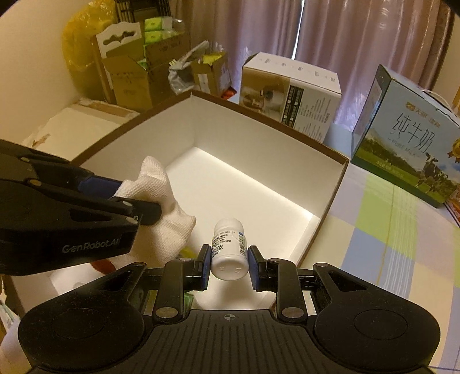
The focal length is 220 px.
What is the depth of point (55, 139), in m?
0.813
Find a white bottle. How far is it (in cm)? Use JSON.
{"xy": [229, 257], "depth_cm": 11.5}
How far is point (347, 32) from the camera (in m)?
0.768
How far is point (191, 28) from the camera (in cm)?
115.4
